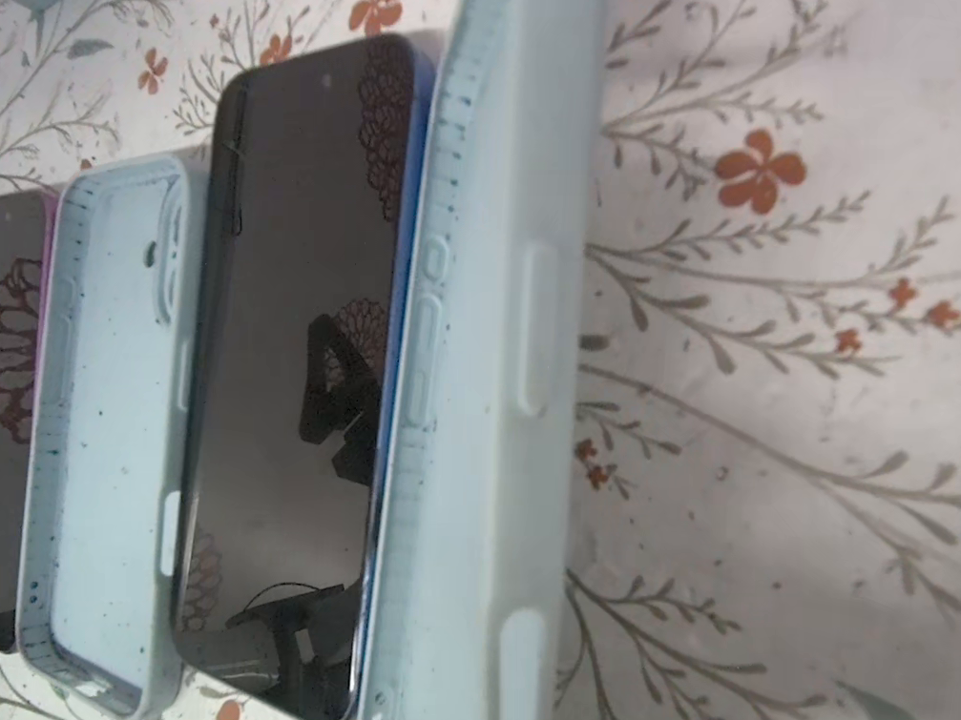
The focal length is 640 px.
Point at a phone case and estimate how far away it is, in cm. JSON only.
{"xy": [111, 421], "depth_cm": 19.4}
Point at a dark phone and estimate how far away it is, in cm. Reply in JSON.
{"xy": [3, 231], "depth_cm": 22.3}
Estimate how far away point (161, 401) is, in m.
0.181
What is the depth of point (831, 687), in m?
0.103
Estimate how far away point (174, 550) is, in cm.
17.0
